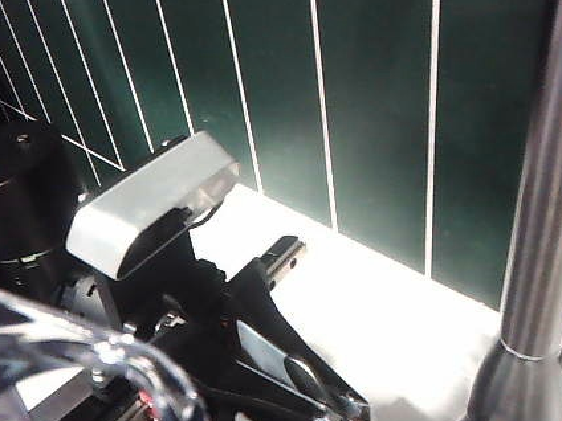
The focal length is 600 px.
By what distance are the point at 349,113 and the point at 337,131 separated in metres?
0.020

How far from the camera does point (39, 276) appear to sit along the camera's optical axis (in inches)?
11.52

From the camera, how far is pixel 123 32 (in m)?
0.496

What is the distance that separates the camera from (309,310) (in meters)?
0.450

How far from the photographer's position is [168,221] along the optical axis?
22.9 cm

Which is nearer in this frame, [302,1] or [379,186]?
[302,1]

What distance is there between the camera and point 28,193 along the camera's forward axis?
0.274m

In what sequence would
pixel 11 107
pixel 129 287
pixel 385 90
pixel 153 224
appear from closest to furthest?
1. pixel 153 224
2. pixel 129 287
3. pixel 385 90
4. pixel 11 107

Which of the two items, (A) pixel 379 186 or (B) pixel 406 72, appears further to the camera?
(A) pixel 379 186

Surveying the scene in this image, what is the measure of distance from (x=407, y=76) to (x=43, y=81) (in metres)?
0.511

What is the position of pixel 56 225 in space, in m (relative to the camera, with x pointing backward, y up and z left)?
(-0.288, -0.007, 0.108)

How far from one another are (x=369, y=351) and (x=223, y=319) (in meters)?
0.166

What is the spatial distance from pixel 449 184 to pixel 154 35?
0.264 m

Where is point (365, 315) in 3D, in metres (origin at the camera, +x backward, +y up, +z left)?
(-0.438, -0.076, -0.061)

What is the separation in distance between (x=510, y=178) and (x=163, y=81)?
0.299 meters

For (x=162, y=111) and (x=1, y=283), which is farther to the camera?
(x=162, y=111)

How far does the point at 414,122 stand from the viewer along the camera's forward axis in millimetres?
325

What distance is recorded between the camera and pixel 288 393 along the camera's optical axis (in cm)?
25.6

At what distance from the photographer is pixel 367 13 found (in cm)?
30.8

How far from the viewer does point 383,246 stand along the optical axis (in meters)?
0.402

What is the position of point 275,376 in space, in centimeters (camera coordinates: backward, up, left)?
(-26.7, -7.3, 0.3)

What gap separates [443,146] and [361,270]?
13.0 cm

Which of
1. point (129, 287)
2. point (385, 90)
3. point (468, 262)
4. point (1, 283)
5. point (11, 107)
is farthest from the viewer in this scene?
point (11, 107)
